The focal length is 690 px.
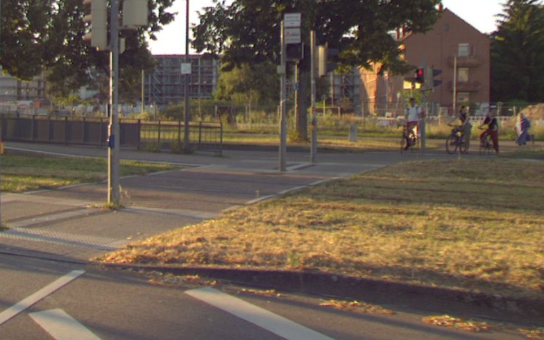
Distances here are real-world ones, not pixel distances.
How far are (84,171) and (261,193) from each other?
17.0 feet

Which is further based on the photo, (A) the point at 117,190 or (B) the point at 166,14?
(B) the point at 166,14

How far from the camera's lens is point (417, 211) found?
956 cm

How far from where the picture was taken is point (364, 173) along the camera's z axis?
15731mm

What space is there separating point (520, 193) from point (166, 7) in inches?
1005

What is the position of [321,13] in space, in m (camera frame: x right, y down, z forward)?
(2.06, -6.42, 29.54)

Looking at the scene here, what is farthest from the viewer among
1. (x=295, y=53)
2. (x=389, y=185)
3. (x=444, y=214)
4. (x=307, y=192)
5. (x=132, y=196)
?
(x=295, y=53)

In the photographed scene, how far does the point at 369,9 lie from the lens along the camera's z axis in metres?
31.5

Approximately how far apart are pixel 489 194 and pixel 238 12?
20082 millimetres

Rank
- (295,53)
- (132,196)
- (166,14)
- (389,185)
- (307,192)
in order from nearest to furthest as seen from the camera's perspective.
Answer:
1. (132,196)
2. (307,192)
3. (389,185)
4. (295,53)
5. (166,14)

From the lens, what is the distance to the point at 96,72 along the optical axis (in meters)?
34.8

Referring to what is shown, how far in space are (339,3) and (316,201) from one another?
20.1 meters

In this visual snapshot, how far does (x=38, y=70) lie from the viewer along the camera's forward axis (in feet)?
115

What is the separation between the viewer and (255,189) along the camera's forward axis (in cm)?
1267

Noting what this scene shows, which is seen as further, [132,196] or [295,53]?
[295,53]

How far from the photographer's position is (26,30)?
3763cm

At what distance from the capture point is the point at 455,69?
84282mm

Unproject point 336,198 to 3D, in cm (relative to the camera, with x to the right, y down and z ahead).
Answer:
(94, 41, 1107)

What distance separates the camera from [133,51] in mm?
34503

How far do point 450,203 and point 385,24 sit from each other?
62.6ft

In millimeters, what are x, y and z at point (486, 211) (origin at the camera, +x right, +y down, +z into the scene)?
(2741, 505, 9891)

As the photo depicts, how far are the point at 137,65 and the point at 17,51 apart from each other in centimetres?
688

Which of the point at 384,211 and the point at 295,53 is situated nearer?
the point at 384,211
